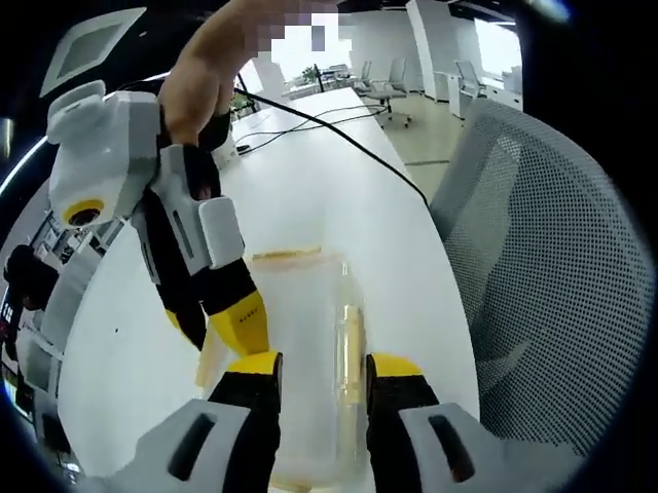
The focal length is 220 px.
Q: Need to know if the white counter at x=338, y=186 is further from the camera than the container at x=308, y=359.
A: Yes.
Q: How far from the camera would you say the point at x=316, y=294 is? Measure in cm. Digits only.
A: 23.5
Q: depth of the point at x=335, y=439
Measure in cm. Digits only.
A: 13.3
Q: Please tell me whether the point at x=299, y=423 or the point at x=434, y=128 is farther from the camera.
A: point at x=434, y=128
Q: The point at x=309, y=179 is how far from the camera? Measure in cm. Digits only.
A: 40.5
Q: The point at x=219, y=119 and the point at x=417, y=122: which of them is farther from the lens?
A: point at x=417, y=122
